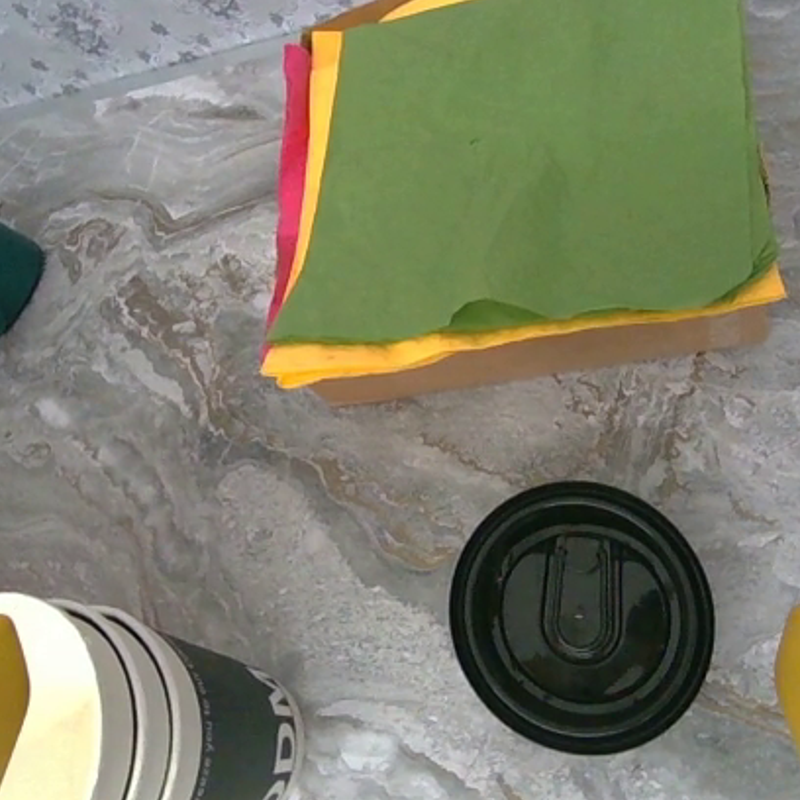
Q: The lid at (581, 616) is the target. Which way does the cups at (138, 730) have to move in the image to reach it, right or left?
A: right
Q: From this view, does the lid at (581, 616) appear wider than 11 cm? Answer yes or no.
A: no
